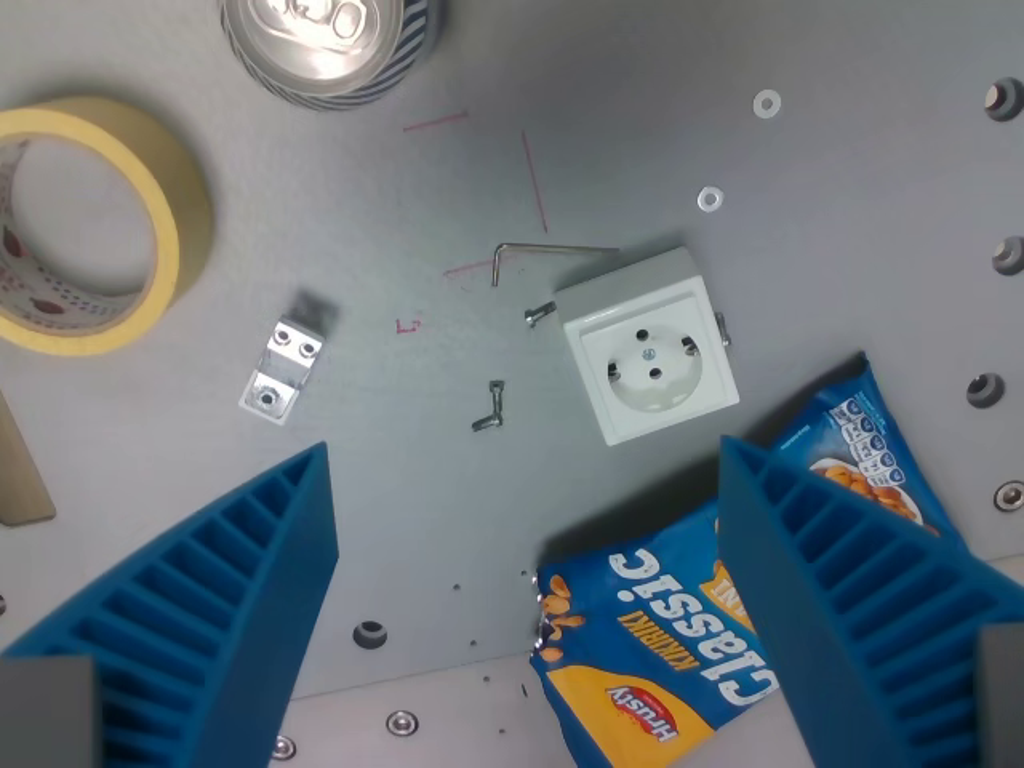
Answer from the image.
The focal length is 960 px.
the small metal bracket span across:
2.2cm.
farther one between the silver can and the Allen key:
The Allen key.
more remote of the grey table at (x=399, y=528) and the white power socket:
The grey table.
